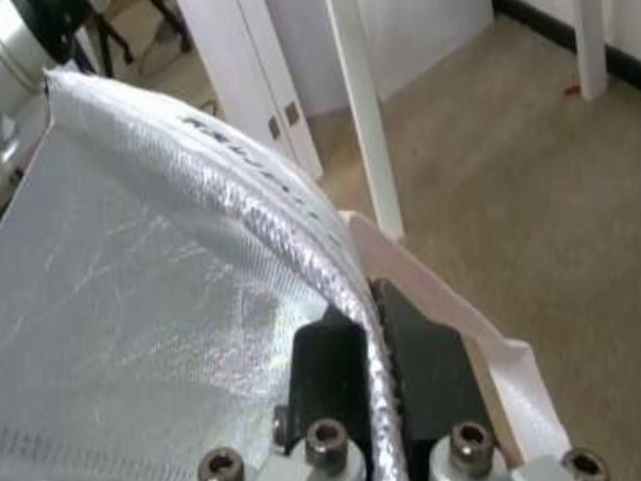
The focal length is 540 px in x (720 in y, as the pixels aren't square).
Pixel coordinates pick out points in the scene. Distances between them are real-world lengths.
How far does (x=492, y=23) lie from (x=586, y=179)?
63.6 centimetres

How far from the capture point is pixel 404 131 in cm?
146.6

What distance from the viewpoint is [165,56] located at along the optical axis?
274.1 cm

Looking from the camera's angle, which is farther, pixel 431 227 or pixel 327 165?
pixel 327 165

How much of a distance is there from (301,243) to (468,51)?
5.087ft

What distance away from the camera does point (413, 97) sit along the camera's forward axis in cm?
154.4

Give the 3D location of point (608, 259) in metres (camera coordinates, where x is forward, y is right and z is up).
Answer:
(0.961, 0.522, -0.027)

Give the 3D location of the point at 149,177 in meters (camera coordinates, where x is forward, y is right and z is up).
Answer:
(0.173, -0.055, 0.015)

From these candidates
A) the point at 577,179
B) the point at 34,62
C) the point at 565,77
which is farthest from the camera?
the point at 565,77

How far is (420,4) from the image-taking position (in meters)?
1.52

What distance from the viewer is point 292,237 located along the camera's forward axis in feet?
0.45

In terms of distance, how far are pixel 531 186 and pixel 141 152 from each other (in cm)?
110.7

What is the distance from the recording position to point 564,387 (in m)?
0.85

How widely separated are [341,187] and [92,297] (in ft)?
4.08

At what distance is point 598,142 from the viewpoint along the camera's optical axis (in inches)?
44.97

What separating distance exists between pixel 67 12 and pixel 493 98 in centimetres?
114.6

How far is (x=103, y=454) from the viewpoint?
0.629ft

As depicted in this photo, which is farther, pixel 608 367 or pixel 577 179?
pixel 577 179

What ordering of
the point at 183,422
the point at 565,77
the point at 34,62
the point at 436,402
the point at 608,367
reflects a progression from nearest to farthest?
the point at 436,402 < the point at 183,422 < the point at 34,62 < the point at 608,367 < the point at 565,77

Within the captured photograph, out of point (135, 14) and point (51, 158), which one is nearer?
point (51, 158)

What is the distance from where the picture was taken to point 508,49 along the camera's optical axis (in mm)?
1480

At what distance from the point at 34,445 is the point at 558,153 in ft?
3.87

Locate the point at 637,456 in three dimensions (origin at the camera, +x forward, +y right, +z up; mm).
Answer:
(744, 454, -232)
